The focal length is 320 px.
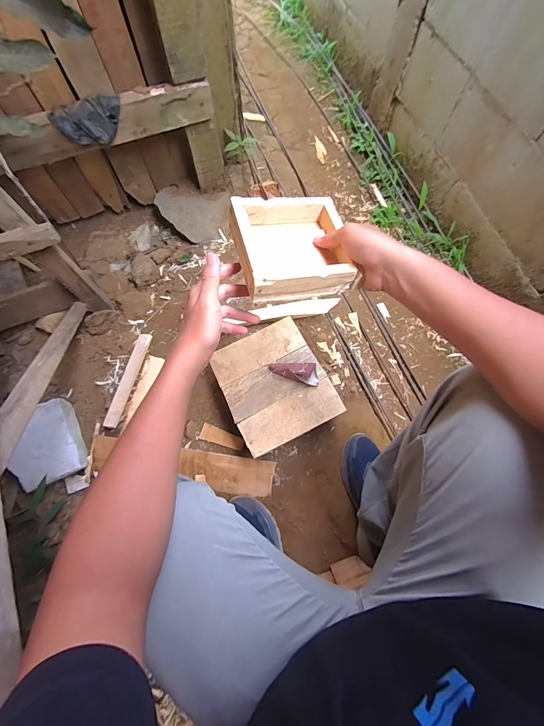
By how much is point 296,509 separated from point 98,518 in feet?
1.72

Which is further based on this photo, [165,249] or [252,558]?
[165,249]

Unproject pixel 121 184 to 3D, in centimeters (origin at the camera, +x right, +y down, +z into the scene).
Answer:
(-50.7, -60.2, 107.0)

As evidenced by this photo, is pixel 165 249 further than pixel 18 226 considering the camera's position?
Yes

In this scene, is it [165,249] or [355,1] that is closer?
[165,249]

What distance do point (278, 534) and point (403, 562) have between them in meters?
0.36

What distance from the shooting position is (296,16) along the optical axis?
64.15 inches

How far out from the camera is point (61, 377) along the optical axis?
0.94 m

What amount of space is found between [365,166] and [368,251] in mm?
1153

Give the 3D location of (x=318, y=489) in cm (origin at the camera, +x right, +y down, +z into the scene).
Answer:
(10.7, 29.1, 72.8)

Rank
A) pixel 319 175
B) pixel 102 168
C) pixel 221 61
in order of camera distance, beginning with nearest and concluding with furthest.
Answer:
pixel 221 61 < pixel 102 168 < pixel 319 175

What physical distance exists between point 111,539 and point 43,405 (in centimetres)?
71.1

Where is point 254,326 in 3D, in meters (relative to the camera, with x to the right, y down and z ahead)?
(-0.047, -0.099, 0.863)

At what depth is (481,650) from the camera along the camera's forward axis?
9.50 inches

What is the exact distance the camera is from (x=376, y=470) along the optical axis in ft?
2.04

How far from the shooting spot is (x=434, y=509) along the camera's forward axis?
1.277 feet

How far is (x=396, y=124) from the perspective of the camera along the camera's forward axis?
3.863 feet

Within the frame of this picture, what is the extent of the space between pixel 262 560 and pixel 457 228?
3.612ft

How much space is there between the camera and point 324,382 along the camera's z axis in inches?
28.74

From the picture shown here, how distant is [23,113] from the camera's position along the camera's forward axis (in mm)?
812

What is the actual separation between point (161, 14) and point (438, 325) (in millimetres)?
895

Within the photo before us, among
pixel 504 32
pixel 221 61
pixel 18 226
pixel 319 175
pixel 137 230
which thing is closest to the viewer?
pixel 18 226

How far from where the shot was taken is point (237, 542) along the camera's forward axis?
39.8 centimetres
